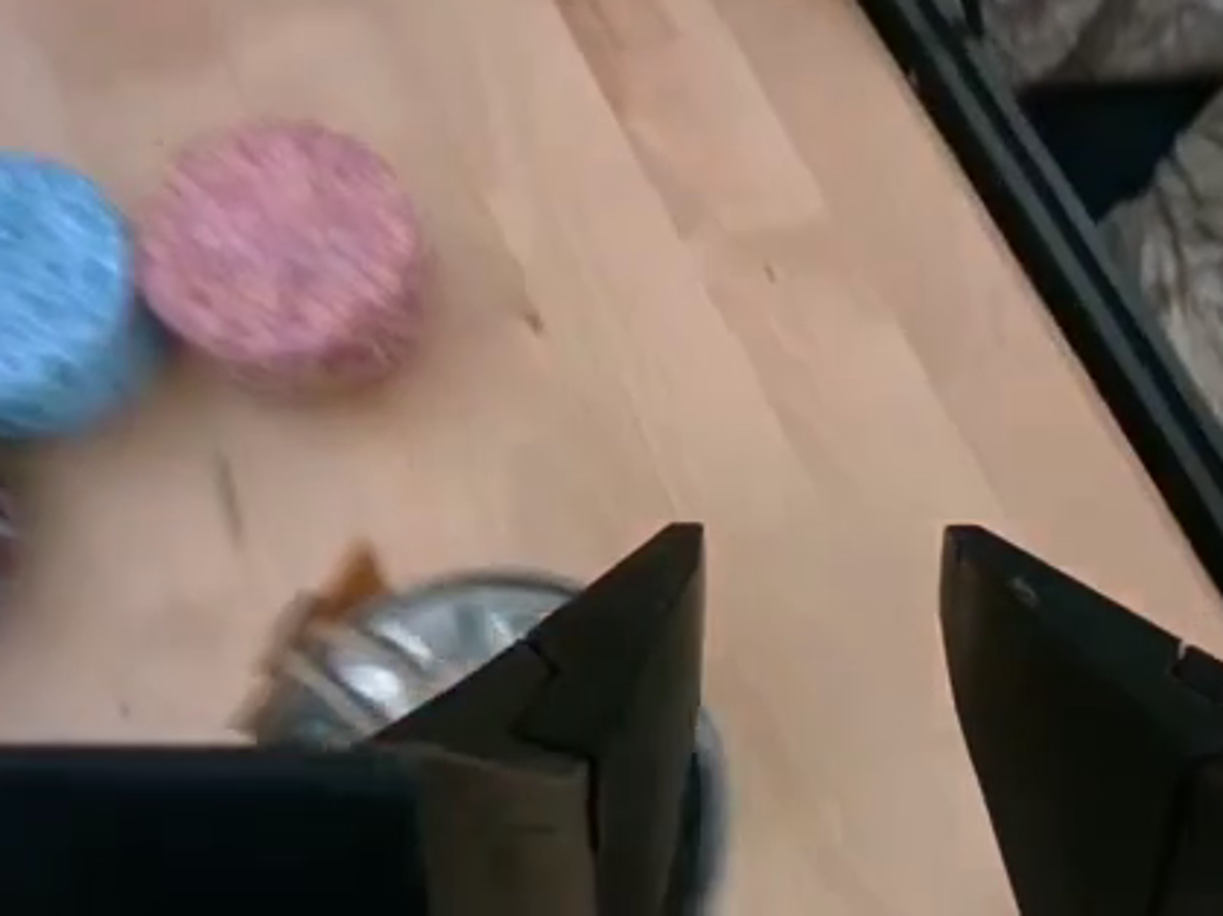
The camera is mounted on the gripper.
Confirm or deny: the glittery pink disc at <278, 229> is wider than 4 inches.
nope
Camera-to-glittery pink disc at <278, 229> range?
8.5 inches
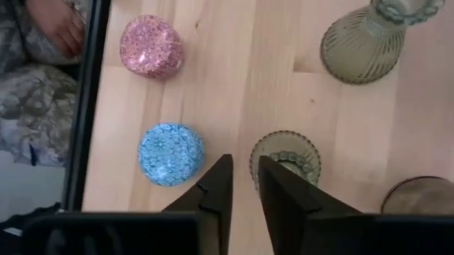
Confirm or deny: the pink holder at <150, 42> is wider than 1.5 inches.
yep
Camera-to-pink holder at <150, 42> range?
9.1 inches
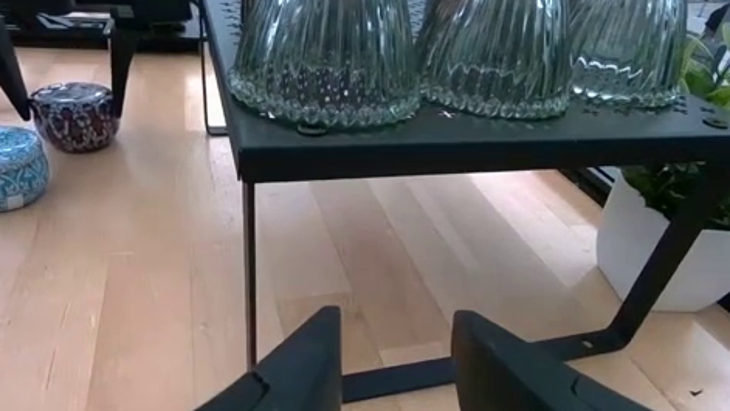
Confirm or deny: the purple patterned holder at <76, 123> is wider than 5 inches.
nope
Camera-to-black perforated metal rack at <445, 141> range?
6.4 inches
